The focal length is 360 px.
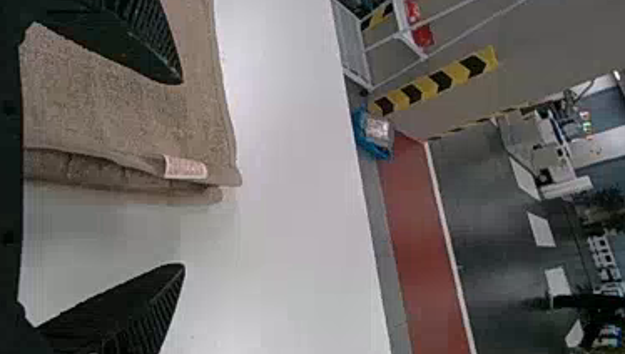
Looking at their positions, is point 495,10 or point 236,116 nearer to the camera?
point 236,116

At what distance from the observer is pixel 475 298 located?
3.081 m

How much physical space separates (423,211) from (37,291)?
2771 millimetres

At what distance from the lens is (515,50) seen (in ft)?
6.007

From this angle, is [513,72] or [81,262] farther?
[513,72]

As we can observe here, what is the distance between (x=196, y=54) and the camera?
306 mm

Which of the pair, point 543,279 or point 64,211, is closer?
point 64,211

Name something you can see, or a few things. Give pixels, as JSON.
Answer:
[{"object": "pale label", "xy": [186, 167]}, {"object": "towel", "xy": [117, 99]}]

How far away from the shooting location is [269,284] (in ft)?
1.002

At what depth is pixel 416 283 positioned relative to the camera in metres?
2.371

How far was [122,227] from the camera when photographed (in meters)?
0.234

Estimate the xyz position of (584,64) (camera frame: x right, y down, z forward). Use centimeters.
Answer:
(157.0, -65.3, 201.0)

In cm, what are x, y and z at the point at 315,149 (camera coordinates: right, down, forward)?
(0.3, -3.0, 39.7)

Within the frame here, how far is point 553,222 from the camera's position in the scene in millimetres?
7705

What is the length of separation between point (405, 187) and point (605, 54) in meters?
1.411

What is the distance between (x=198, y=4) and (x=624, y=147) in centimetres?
1358.4

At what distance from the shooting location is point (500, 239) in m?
4.193

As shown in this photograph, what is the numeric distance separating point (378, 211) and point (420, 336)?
819mm
